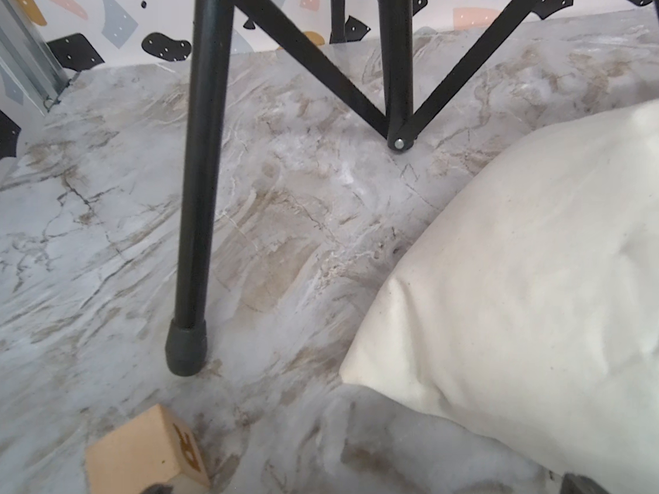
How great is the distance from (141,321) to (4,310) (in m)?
0.091

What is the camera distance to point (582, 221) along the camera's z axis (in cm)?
11.3

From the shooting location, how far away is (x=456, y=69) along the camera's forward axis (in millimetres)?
231

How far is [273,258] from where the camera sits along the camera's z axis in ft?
0.788

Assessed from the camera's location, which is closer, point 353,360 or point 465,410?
point 465,410

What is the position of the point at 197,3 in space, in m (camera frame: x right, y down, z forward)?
(-0.046, -0.080, 0.152)

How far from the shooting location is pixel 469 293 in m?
0.130

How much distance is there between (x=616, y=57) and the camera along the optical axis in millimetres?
324

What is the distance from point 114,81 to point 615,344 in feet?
1.539

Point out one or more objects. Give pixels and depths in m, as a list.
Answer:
- small wooden block (138, 460): 0.151 m

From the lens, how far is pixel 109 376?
0.209 meters

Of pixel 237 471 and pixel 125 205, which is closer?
pixel 237 471

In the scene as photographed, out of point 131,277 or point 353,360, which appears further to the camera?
point 131,277

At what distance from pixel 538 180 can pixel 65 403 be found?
0.234 metres

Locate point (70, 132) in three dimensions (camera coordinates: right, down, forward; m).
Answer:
(-0.222, -0.091, 0.377)

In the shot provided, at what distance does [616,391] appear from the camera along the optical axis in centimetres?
9.3

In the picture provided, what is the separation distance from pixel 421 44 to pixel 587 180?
30.7 centimetres

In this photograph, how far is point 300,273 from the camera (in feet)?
0.750
